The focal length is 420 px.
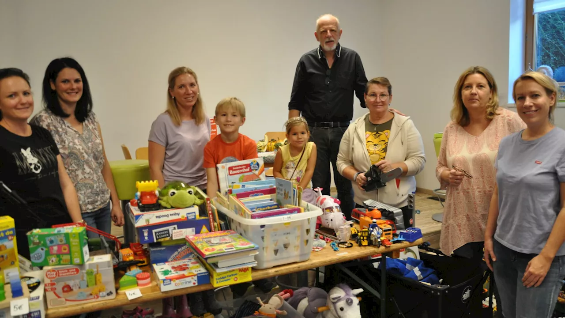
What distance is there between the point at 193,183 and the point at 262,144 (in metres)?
2.04

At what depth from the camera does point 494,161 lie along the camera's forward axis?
2076 millimetres

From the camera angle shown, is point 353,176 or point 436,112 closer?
point 353,176

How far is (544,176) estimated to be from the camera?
5.58 feet

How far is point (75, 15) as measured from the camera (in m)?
4.61

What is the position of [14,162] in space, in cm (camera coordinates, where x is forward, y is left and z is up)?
(173, 110, -1)

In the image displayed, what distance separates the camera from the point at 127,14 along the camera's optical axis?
4.86 m

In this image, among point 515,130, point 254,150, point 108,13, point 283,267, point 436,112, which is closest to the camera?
point 283,267

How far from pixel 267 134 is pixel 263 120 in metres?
0.53

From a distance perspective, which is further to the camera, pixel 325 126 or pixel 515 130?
pixel 325 126

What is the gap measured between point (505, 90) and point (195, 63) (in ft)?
12.1

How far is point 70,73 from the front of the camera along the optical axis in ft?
6.98

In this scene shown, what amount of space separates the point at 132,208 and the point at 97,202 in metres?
0.55

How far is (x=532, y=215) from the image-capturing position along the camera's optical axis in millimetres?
1738

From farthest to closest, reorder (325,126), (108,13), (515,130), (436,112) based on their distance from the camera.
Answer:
(436,112) > (108,13) > (325,126) > (515,130)

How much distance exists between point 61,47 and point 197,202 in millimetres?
3693

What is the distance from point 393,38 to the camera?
6348 millimetres

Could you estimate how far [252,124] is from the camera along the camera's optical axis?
18.7 feet

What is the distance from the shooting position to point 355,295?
88.5 inches

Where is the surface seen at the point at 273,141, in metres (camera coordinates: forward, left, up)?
(4.57, 0.10, 0.19)

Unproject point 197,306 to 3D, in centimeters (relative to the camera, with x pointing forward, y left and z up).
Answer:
(236, 48, -82)

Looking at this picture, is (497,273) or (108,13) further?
(108,13)

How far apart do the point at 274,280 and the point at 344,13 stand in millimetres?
4441
